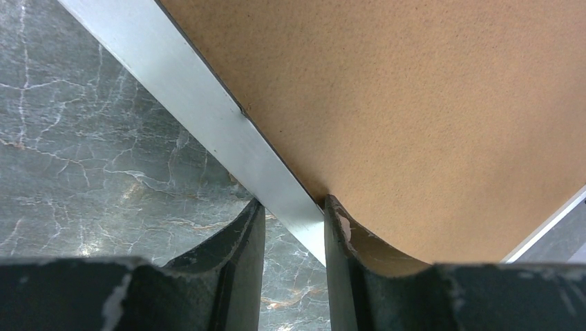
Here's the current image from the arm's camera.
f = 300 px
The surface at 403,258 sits 0.076 meters from the camera.
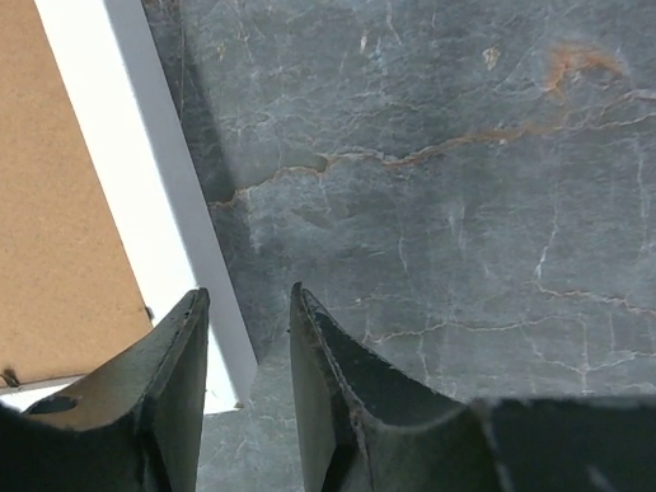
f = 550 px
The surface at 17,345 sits 0.188 meters from the camera.
